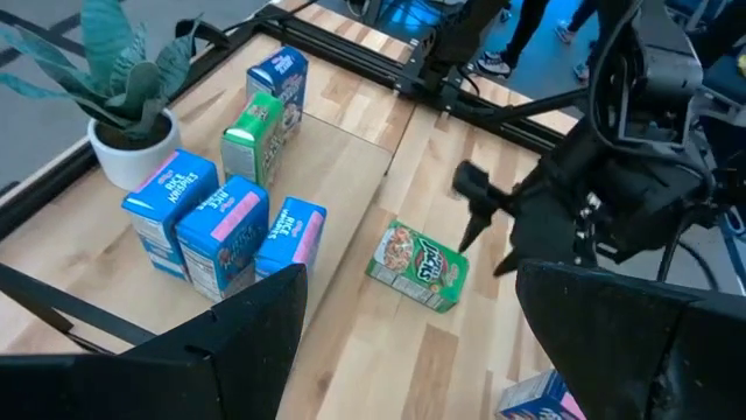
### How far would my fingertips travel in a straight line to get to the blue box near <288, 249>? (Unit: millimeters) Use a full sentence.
The distance separating the blue box near <288, 249> from the fingertips is 225 millimeters.

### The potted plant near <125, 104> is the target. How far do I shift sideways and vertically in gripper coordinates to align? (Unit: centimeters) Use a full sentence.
To line the gripper up with the potted plant near <125, 104> in its own frame, it should move 26.2 centimeters left and 3.0 centimeters up.

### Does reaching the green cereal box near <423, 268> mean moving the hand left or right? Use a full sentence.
Relative to my fingers, the green cereal box near <423, 268> is on my right.

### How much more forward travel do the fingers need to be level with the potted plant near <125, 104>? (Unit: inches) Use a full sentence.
The potted plant near <125, 104> lies ahead of the gripper tips, along the gripper axis, by 11.4 inches.

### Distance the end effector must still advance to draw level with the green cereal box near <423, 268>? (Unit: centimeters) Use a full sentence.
The forward offset of the green cereal box near <423, 268> from the gripper's fingertips along the approach axis is 33.9 centimeters.

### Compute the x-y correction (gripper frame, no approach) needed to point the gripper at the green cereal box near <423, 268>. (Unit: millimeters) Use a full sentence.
In the tool frame, pointing the fingers straight at the green cereal box near <423, 268> calls for a shift of 50 millimeters right and 179 millimeters down.

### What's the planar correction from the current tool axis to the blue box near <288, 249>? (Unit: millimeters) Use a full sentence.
Aligning the claw with the blue box near <288, 249> in the end effector's frame takes 85 millimeters left and 81 millimeters down.

